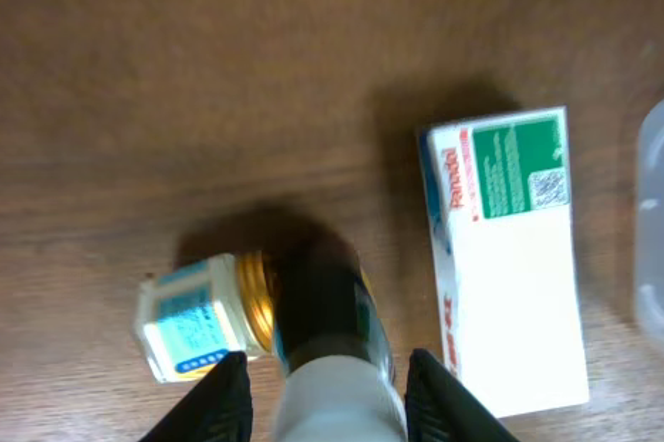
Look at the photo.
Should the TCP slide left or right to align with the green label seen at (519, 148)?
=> right
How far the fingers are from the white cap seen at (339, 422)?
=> around 11 millimetres
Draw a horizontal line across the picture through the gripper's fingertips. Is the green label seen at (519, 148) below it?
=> no
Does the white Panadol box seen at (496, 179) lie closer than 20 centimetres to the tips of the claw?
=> yes
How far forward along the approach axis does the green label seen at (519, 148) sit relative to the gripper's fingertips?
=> around 91 millimetres
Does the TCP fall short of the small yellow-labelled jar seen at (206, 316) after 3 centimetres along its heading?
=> yes
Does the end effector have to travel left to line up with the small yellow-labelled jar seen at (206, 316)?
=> yes
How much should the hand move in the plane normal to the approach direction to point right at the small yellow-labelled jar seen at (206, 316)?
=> left: 43 millimetres, down: 30 millimetres
